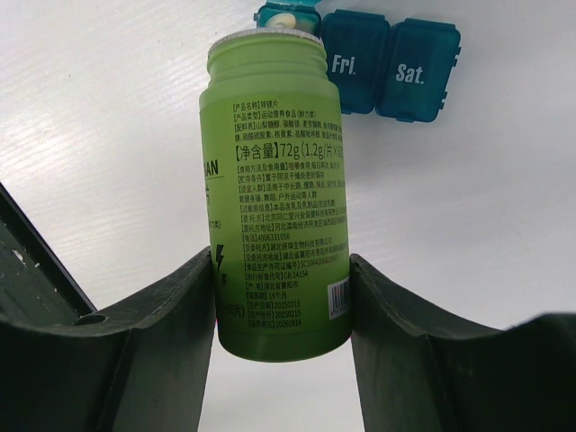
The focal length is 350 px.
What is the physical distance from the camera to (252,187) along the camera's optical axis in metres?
0.105

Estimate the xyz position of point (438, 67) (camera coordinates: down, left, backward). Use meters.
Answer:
(-0.063, -0.063, -0.148)

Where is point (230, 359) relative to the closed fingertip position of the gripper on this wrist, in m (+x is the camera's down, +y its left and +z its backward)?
(0.094, 0.043, -0.125)

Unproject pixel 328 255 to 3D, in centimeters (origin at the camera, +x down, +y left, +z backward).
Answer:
(1.2, -1.2, -11.1)

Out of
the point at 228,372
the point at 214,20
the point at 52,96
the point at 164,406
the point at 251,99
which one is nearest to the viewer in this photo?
the point at 164,406

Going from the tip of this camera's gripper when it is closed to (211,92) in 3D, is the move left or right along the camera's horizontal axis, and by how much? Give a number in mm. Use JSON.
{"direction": "left", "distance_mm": 21}

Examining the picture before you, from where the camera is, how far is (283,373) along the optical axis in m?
0.277

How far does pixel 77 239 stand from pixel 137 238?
0.043m

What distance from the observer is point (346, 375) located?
0.890ft

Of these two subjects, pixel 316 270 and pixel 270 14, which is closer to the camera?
pixel 316 270

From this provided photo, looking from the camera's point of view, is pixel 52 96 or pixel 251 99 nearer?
pixel 251 99

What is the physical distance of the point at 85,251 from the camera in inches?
9.36

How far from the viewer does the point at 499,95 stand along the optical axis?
17.1 centimetres

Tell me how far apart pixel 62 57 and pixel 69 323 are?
0.195 m

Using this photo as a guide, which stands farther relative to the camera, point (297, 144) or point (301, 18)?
point (301, 18)

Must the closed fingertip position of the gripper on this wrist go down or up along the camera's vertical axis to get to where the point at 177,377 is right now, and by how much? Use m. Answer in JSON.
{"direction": "down", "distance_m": 0.025}

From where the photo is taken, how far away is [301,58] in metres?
0.109

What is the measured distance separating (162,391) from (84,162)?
172mm

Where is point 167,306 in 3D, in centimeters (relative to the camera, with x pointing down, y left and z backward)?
(2.2, 3.0, -8.6)

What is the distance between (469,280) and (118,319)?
0.693 feet

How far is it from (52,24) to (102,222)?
0.112 meters

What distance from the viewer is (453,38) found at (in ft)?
0.469

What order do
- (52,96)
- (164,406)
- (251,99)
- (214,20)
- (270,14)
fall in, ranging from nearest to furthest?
(164,406) < (251,99) < (270,14) < (214,20) < (52,96)

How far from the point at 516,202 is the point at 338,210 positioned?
13.6 cm

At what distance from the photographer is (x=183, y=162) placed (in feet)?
0.661

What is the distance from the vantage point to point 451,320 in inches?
2.99

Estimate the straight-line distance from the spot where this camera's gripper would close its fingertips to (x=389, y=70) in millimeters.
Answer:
92
